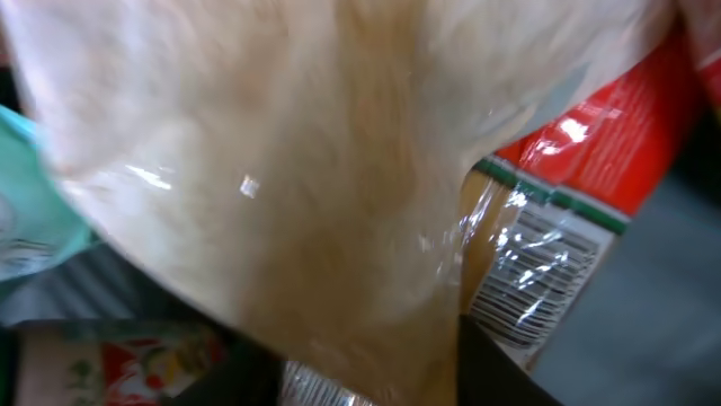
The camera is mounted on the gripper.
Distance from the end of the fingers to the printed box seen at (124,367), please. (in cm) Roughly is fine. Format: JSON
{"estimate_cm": 7}
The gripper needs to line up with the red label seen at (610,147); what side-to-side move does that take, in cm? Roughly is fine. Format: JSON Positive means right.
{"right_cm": 6}
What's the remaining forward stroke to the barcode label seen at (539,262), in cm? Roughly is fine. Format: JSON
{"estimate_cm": 1}
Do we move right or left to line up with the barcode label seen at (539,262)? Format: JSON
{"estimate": "right"}
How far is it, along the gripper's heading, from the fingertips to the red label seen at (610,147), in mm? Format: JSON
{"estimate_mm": 16}
